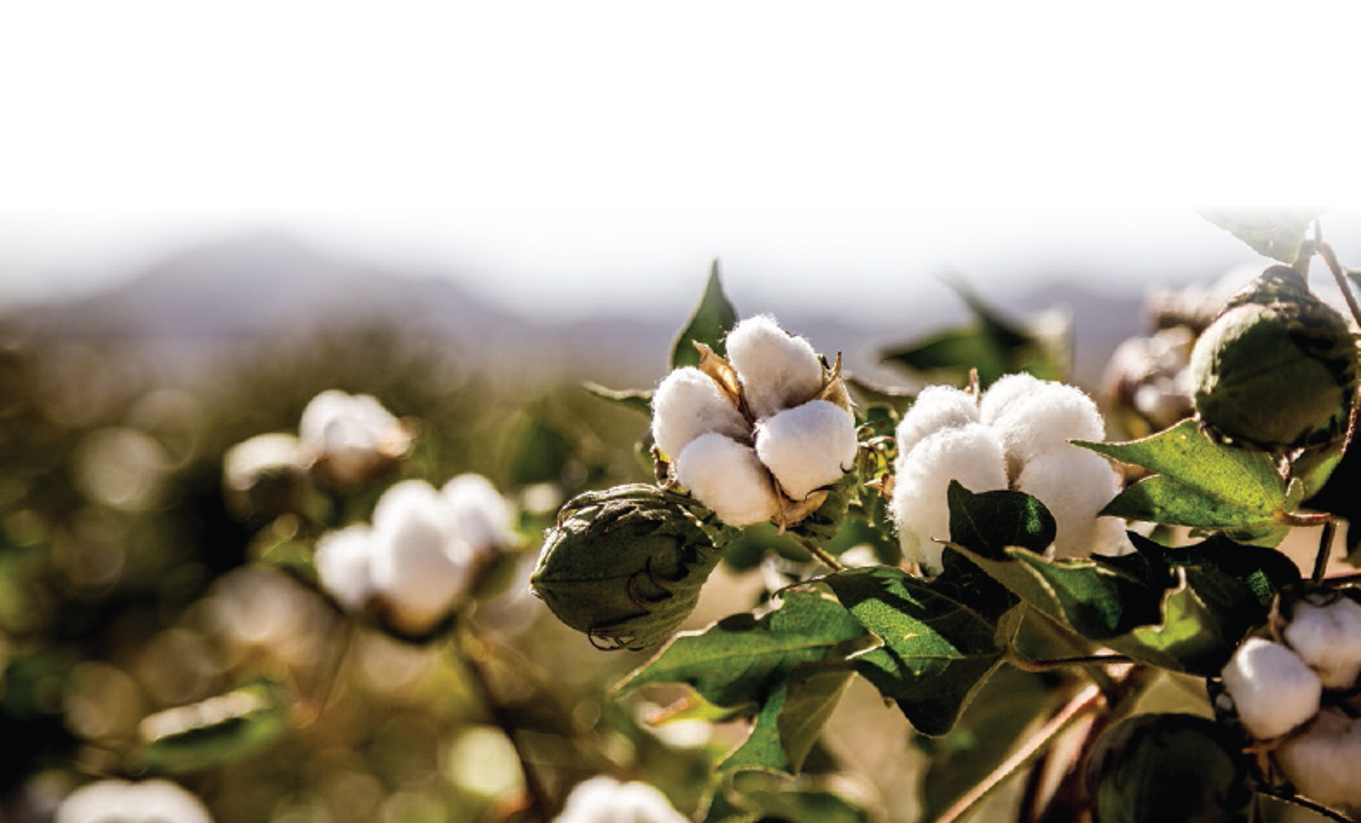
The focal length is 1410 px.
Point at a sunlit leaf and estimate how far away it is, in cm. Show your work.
Position in the image: (918, 643)
Endpoints: (854, 569), (967, 702)
Size in pixels = sqrt((967 - 854)**2 + (702 - 569)**2) = 175 px
Real size ~ 3.7 cm
Depth = focal length * real size / size in pixels = 1410 * 3.7 / 175 = 29.8 cm
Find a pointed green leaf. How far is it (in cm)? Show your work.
Position in the image: (754, 650)
Endpoints: (617, 690), (856, 621)
Size in pixels = sqrt((856 - 617)**2 + (690 - 621)**2) = 249 px
Real size ~ 5.9 cm
Depth = focal length * real size / size in pixels = 1410 * 5.9 / 249 = 33.4 cm
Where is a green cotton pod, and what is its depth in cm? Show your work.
Position in the image: (627, 565)
Endpoints: (537, 595), (726, 531)
Size in pixels = sqrt((726 - 537)**2 + (595 - 531)**2) = 200 px
Real size ~ 4.4 cm
Depth = focal length * real size / size in pixels = 1410 * 4.4 / 200 = 31.0 cm
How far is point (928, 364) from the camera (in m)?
0.489
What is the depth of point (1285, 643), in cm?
26.0
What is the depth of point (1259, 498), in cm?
29.4
